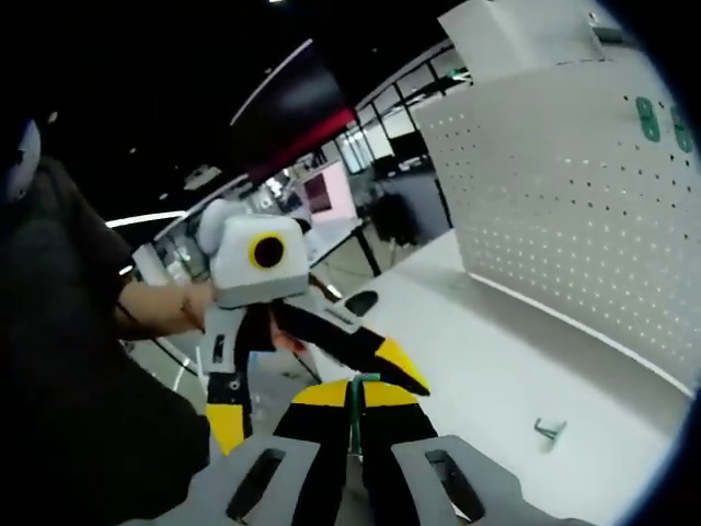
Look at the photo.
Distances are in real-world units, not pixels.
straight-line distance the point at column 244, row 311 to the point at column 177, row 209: 5.612 metres
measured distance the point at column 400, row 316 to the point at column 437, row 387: 0.201 metres
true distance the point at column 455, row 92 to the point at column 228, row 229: 0.355 metres
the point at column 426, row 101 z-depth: 3.168 metres
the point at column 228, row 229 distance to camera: 0.138 metres
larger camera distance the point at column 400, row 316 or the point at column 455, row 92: the point at column 400, row 316
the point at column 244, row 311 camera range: 0.157 metres
